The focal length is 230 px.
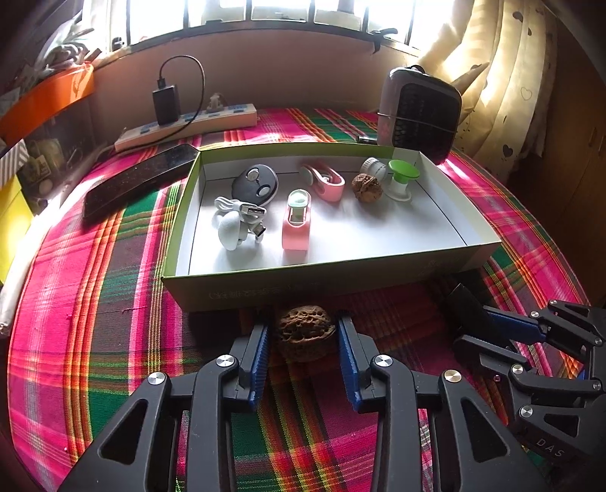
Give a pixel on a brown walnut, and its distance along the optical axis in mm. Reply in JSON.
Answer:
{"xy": [304, 332], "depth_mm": 101}

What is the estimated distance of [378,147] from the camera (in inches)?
8.62

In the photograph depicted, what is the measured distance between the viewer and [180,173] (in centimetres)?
22.3

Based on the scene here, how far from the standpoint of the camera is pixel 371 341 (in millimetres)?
92

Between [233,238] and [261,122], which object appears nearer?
[233,238]

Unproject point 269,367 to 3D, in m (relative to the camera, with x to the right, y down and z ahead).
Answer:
(-0.017, 0.057, 0.112)

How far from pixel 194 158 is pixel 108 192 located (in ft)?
0.365

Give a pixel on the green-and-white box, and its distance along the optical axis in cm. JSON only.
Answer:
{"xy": [303, 289], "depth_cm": 12.5}

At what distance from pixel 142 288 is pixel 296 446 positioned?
0.449 feet

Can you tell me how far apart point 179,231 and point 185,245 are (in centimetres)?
1.3

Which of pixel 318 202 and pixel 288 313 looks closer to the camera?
pixel 288 313

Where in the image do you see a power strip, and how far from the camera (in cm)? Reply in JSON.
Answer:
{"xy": [217, 121], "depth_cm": 30.8}

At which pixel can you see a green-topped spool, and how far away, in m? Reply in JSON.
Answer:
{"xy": [401, 178], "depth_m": 0.196}

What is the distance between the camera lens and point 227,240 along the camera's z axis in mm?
143

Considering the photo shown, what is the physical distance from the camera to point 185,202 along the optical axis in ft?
0.469

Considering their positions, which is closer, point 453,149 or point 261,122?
point 261,122

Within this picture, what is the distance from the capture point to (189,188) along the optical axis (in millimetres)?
154

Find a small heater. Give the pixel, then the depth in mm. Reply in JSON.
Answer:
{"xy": [420, 117], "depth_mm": 229}

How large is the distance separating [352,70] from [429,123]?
337mm

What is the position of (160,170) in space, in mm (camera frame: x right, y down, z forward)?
(-158, -96, 212)

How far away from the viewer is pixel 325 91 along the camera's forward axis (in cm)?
45.2

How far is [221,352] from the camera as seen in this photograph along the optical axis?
114mm

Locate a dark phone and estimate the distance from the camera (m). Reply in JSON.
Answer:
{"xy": [140, 178], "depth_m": 0.204}
